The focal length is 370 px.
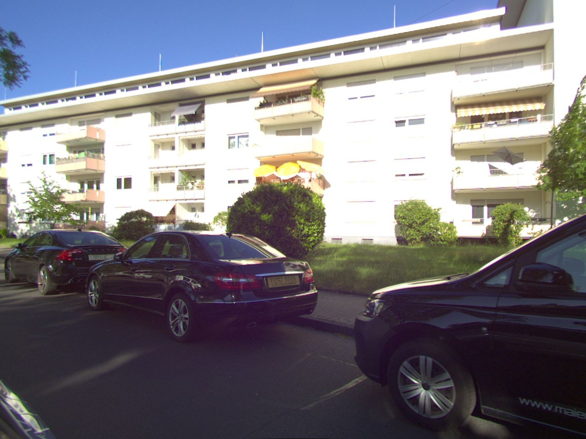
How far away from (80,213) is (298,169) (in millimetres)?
18527

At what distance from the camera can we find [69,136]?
33912mm

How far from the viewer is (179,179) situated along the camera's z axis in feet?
103

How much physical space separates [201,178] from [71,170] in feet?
40.1

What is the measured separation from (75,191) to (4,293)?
3182cm

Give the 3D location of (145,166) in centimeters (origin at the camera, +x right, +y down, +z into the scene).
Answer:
(-1291, -457, 3238)

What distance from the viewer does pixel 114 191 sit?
33718mm

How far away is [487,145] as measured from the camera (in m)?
22.2

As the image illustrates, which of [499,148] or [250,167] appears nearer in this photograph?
[499,148]

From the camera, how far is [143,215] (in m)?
26.3

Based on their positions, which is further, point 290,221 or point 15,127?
point 15,127

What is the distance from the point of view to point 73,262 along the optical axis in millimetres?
7972

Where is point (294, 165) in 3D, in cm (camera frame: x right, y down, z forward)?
(12, -371, 2553)

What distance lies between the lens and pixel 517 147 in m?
22.0

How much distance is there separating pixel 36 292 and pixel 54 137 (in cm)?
3529

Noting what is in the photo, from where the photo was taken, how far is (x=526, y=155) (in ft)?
71.6

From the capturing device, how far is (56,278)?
782cm

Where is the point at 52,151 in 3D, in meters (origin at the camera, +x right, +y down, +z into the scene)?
(-23.92, -6.56, 36.91)

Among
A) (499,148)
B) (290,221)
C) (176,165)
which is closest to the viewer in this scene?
(290,221)

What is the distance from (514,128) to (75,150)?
3722 cm

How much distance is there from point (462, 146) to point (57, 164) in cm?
3494

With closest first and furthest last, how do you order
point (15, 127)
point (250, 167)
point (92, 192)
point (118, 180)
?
point (250, 167)
point (92, 192)
point (118, 180)
point (15, 127)

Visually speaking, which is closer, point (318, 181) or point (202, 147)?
point (318, 181)
